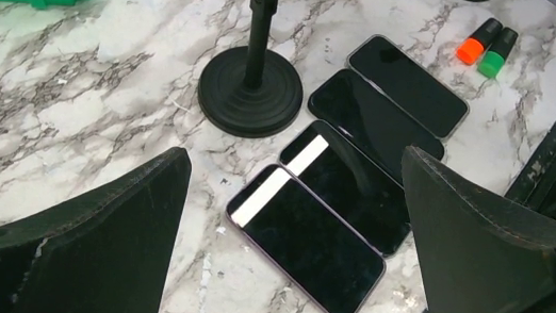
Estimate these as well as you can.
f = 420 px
The side of the gripper that the phone near [295, 229] is on is the left.
The fingertips would draw even with the phone near [295, 229] after a forward move of 7.5 cm.
